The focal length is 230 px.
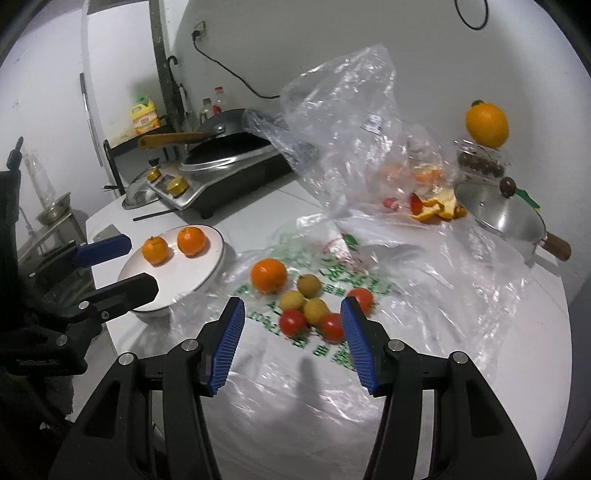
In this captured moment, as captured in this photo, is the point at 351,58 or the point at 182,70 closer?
the point at 351,58

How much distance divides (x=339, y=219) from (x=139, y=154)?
1.328m

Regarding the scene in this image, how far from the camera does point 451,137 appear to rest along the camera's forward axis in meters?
0.406

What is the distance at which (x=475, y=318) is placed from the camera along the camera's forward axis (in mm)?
169

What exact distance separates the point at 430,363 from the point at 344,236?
18.9 cm

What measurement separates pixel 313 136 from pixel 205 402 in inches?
14.60

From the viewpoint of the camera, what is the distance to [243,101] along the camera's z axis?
0.742 metres

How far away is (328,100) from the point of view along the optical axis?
0.289m

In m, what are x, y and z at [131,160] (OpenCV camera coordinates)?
(-0.937, -0.467, 1.019)

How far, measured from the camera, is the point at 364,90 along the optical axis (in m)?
0.271

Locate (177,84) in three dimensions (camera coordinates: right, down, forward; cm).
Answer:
(-62.1, -85.1, 89.8)

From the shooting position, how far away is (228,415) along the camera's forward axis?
0.476 ft

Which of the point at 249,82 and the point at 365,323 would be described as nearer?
the point at 365,323

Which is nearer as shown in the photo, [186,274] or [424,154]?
[186,274]

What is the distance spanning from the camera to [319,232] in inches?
10.42

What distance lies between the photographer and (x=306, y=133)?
1.077 ft

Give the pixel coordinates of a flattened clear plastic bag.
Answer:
(425, 273)

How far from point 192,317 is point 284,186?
1.136 ft
